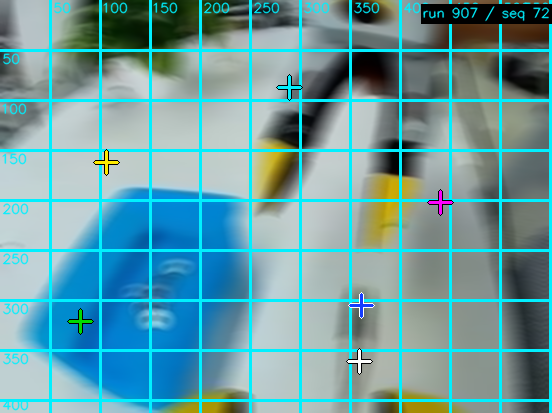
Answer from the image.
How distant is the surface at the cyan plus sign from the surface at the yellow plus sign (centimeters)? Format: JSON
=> {"estimate_cm": 36.9}
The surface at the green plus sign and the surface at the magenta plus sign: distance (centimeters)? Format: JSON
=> {"estimate_cm": 37.3}
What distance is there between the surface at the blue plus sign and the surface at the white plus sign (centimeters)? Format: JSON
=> {"estimate_cm": 4.6}
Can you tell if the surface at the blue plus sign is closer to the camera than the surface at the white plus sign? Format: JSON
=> {"estimate": false}
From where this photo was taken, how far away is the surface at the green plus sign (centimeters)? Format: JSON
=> {"estimate_cm": 20.8}
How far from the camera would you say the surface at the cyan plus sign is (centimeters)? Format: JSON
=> {"estimate_cm": 20.0}
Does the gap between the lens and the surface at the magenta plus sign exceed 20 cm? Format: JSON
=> {"estimate": true}
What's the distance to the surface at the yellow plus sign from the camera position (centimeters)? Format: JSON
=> {"estimate_cm": 43.8}
